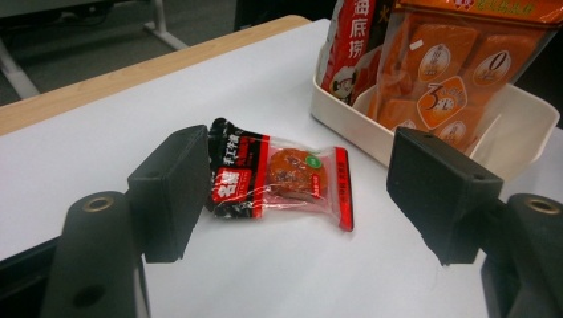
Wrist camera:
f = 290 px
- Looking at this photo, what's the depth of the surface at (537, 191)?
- 347 millimetres.
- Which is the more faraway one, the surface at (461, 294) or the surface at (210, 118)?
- The surface at (210, 118).
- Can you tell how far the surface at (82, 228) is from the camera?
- 61 millimetres.
